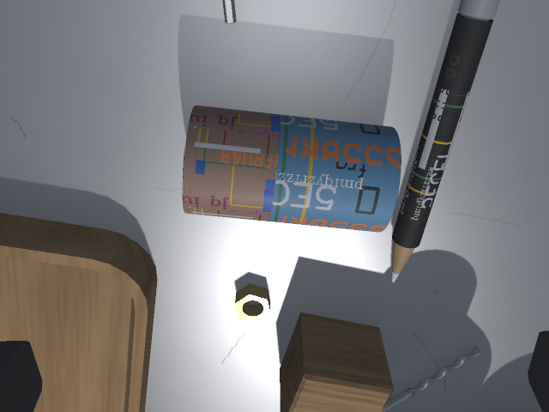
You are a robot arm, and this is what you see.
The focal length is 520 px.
Q1. If I'm looking through this camera, how far away is the pen at (442, 124)?
A. 3.3 inches
B. 12.1 inches
C. 6.3 inches
A1. C. 6.3 inches

Q2. Report the depth value at the tray at (39, 299).
A. 11.5 inches
B. 5.7 inches
C. 16.2 inches
D. 8.1 inches
A2. D. 8.1 inches

Q3. What depth would a depth sensor at the camera report for the battery at (290, 169)?
A. 3.5 inches
B. 5.7 inches
C. 9.2 inches
A3. B. 5.7 inches

Q4. What's the z-distance of the block at (334, 367) from the camera?
A. 2.0 inches
B. 7.5 inches
C. 3.1 inches
D. 4.8 inches
A4. B. 7.5 inches

Q5. Estimate depth: the nut at (252, 310).
A. 4.4 inches
B. 8.2 inches
A5. B. 8.2 inches

